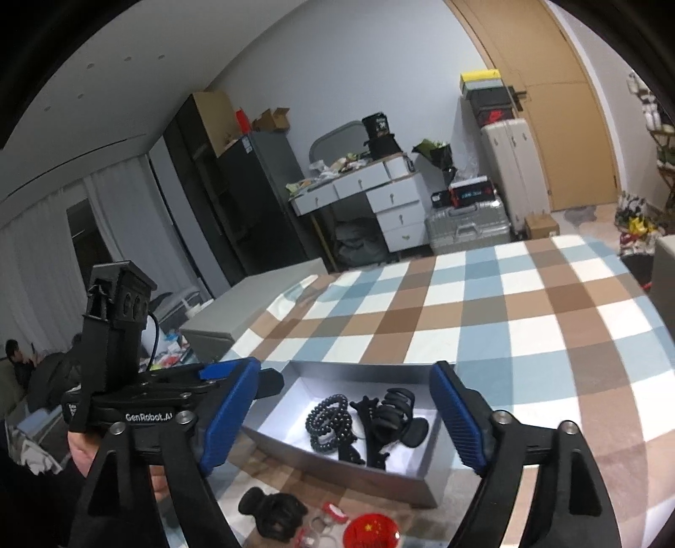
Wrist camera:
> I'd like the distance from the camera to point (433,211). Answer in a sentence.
Point (433,211) lies at roughly 1.385 m from the camera.
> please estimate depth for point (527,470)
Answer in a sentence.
From the viewpoint of this photo, point (527,470) is 0.121 m away.
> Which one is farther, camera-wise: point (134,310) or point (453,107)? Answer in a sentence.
Comparing how far point (134,310) and point (453,107) are from the camera, the farther is point (453,107).
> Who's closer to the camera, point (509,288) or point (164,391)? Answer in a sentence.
Of point (509,288) and point (164,391), the lower depth value goes to point (164,391).
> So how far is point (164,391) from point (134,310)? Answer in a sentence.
Measured in 3D, the distance from point (164,391) to point (134,310) is 0.072 m.
